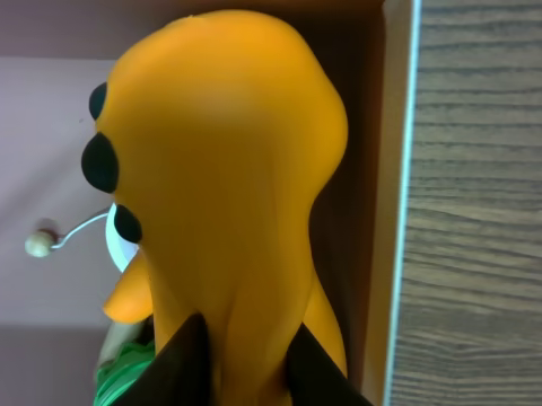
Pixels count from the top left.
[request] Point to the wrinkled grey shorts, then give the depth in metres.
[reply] I can't tell, because I don't see any wrinkled grey shorts.
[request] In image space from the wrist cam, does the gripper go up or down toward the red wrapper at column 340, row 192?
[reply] I don't see any red wrapper in this image.
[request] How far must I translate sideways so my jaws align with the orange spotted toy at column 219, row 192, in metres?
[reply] left: 0.004 m
